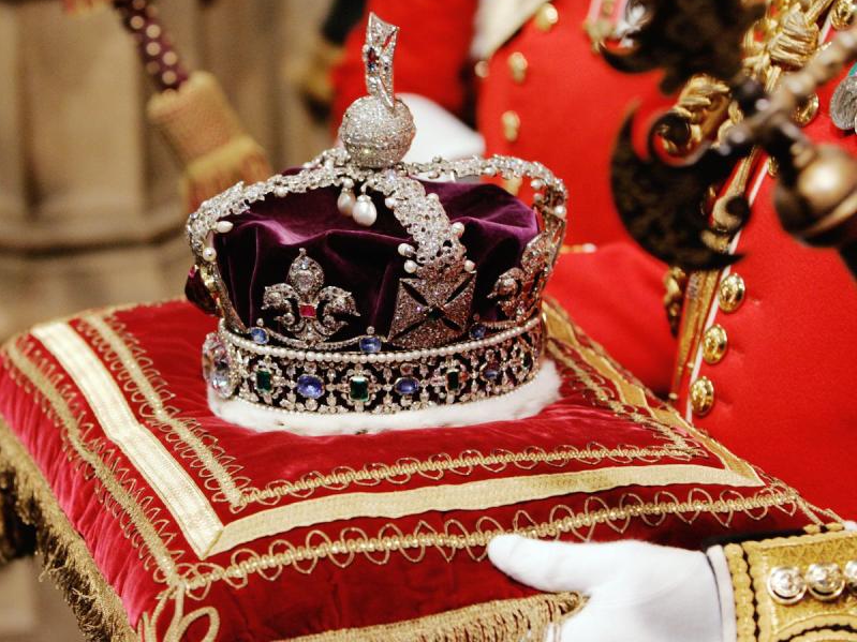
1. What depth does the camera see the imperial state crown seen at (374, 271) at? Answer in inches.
Approximately 47.5 in.
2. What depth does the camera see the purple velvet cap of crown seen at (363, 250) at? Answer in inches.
Approximately 47.4 in.
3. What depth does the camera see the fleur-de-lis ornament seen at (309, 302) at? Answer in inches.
Approximately 47.4 in.
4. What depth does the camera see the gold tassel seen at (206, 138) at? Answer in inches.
Approximately 75.7 in.
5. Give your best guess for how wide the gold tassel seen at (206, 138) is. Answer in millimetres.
Approximately 75 mm.
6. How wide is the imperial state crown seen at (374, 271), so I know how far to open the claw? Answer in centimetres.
Approximately 24.6 cm.
